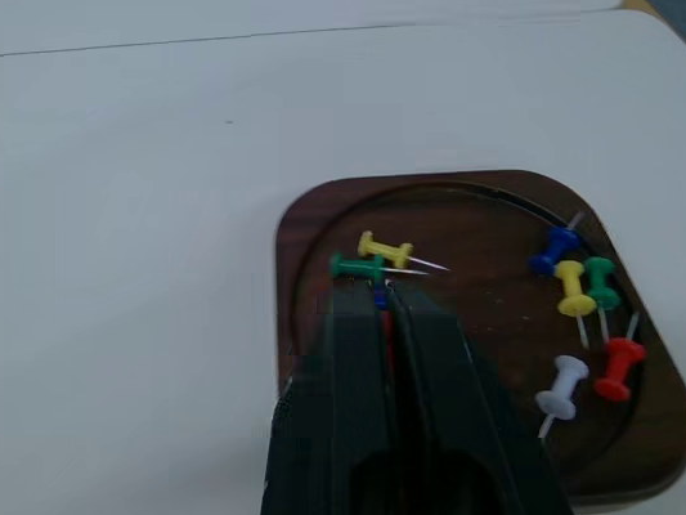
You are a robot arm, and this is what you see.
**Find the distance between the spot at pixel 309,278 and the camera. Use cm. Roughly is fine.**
15

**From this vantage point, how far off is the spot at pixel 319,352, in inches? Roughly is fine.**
3

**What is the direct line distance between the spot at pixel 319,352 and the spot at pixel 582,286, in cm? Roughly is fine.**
11

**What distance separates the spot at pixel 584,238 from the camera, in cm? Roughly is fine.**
17

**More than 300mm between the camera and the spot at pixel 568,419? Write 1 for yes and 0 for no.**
0

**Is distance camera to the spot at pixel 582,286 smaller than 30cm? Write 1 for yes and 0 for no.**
1

